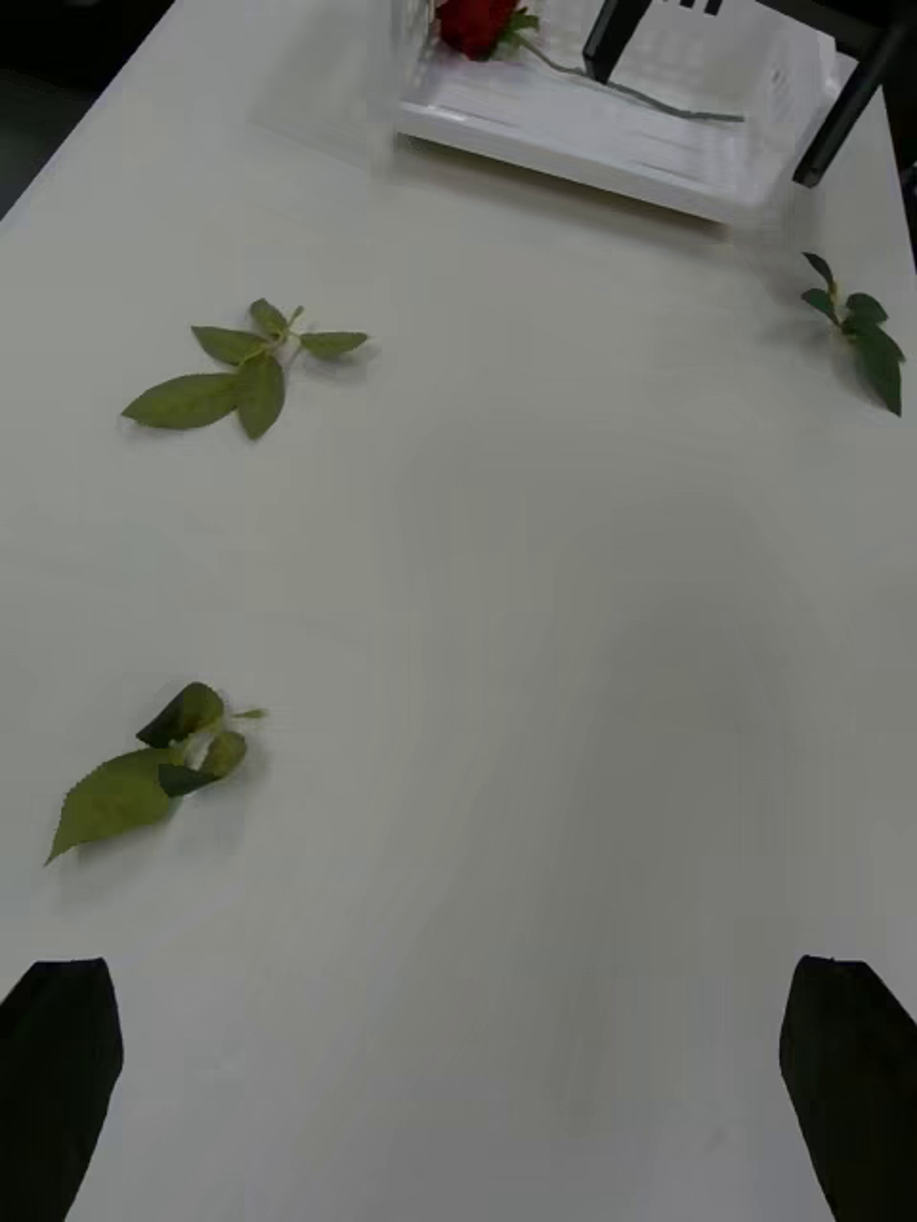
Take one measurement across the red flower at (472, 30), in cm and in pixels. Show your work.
Real span: about 6.1 cm
Opposite edges: (438, 30), (501, 30)
Span in the image = 501 - 438 = 63 px
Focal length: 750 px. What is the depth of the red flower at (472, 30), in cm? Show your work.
Distance from the camera = focal length * real span / span in the image = 750 * 6.1 / 63 = 72.6 cm
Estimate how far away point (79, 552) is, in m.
0.421
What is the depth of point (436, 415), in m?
0.510
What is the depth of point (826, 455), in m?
0.556
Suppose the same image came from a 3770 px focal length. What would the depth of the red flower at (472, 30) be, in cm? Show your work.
Distance from the camera = focal length * real span / span in the image = 3770 * 6.1 / 63 = 365.0 cm
